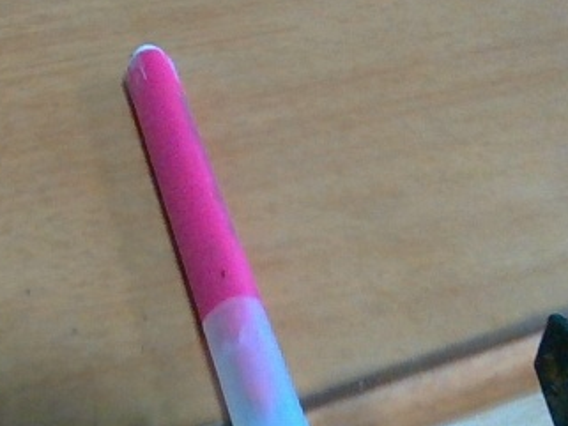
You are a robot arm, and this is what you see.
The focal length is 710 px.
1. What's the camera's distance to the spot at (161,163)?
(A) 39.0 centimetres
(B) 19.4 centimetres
B
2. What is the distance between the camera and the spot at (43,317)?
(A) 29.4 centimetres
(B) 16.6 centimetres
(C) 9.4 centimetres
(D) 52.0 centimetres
B
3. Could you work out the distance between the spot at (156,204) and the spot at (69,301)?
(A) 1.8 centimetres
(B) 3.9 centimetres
B
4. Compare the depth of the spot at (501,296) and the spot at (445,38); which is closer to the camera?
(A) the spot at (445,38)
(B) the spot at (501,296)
B
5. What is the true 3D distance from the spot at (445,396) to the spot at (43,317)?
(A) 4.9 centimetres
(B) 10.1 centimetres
B
